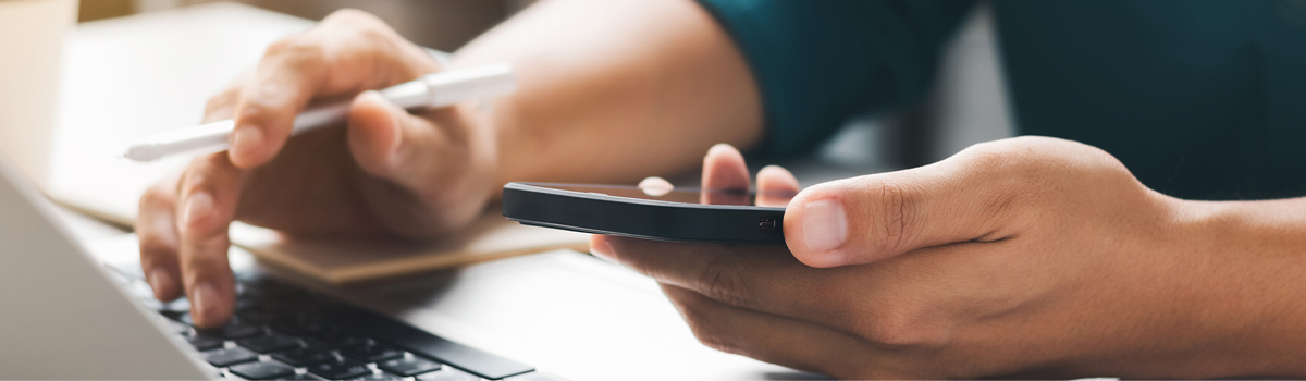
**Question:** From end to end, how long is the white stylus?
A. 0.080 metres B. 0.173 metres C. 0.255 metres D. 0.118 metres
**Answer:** B. 0.173 metres

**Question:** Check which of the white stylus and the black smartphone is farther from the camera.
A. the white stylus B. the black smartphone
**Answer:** A. the white stylus

